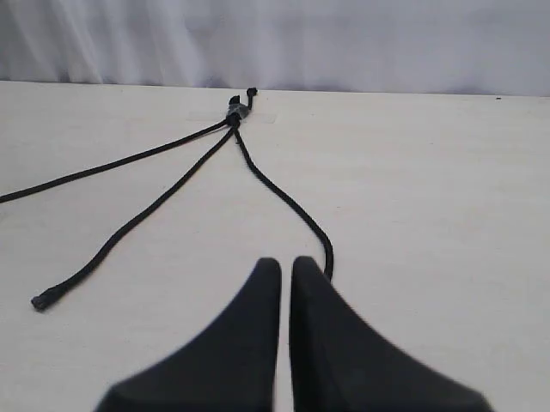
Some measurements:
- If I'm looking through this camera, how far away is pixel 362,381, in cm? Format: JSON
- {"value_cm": 5.9}
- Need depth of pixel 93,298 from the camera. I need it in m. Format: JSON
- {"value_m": 0.363}
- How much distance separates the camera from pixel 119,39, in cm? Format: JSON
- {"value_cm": 72.7}
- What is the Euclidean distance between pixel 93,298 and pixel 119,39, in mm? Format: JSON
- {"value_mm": 514}
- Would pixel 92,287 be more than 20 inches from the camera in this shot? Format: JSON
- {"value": false}
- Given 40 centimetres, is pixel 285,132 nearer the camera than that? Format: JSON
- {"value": false}
